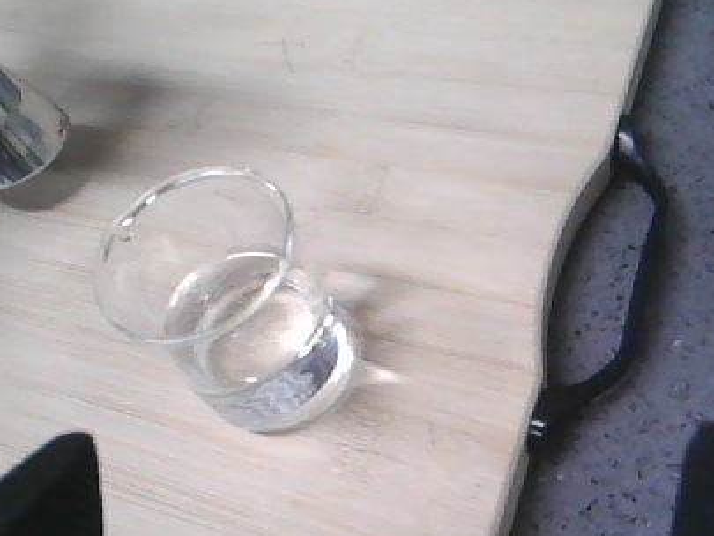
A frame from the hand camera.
**Would it be false to say the jigger @ (0, 131) is to the left of the black handle @ (557, 404) from the camera's view?**
No

**Pushing the jigger @ (0, 131) in a straight line until it touches the black handle @ (557, 404): which way does the jigger @ (0, 131) travel in the camera's view, left or right?**
Right

**Scrolling through this picture from its upper end, which of the black handle @ (557, 404) or the jigger @ (0, 131) do you come across first?**
The jigger

